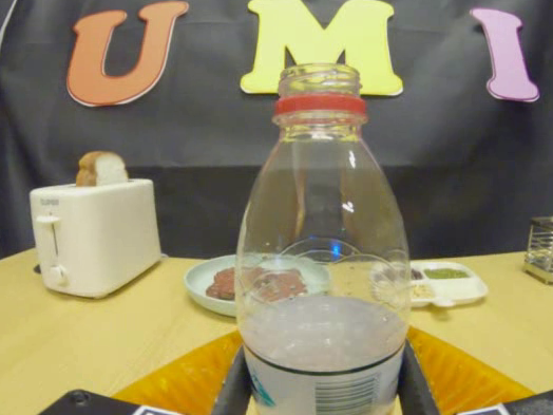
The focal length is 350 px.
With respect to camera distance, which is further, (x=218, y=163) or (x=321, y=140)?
(x=218, y=163)

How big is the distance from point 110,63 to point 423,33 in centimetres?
74.3

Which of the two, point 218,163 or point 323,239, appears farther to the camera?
point 218,163

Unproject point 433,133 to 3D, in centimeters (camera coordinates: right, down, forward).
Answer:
(32.5, -17.9, 65.6)

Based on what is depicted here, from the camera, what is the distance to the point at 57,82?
2.380 ft

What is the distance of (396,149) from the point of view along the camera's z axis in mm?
672

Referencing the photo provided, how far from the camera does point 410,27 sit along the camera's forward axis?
2.078 feet

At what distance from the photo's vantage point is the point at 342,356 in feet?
0.31

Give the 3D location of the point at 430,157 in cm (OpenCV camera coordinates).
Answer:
(31.8, -11.9, 66.4)

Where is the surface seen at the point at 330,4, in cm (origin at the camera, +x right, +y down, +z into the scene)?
(10.5, -52.4, 64.6)

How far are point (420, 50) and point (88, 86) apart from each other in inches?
31.25

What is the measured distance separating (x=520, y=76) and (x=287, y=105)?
82.0cm

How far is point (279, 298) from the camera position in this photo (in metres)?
0.10

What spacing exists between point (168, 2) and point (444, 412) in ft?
3.05

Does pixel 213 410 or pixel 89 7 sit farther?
pixel 89 7

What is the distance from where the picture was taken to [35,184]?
76.9 cm

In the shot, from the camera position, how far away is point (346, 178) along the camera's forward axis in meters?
0.10

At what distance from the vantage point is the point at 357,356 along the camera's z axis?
95mm

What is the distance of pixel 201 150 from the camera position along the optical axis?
71.7 centimetres

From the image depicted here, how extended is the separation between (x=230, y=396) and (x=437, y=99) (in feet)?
2.41

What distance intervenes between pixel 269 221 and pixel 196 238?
2.207 ft
